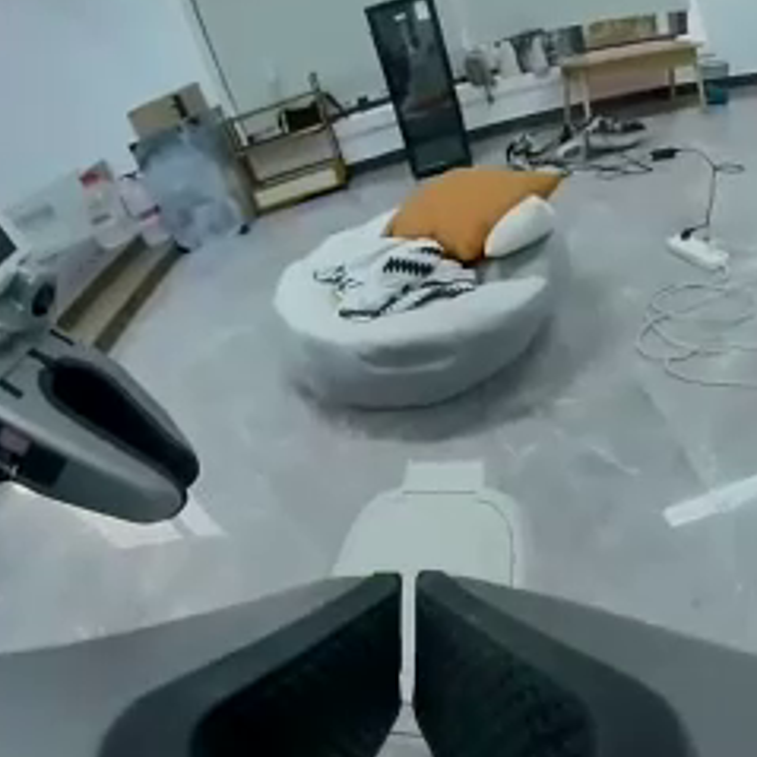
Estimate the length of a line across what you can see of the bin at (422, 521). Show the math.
Physical size ≈ 19.7 cm
Edges: (350, 532), (518, 522)
Size in the image = √((518 − 350)² + (532 − 522)²) = 168 px
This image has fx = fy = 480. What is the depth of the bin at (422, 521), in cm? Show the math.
Depth = focal length × physical size / size in the image = 480 × 19.7 / 168 = 56.3 cm
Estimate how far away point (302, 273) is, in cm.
159.3
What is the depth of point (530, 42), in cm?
291.8
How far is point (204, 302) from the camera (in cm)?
230.3
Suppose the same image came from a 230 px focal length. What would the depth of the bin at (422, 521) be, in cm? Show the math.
Depth = focal length × physical size / size in the image = 230 × 19.7 / 168 = 27.0 cm
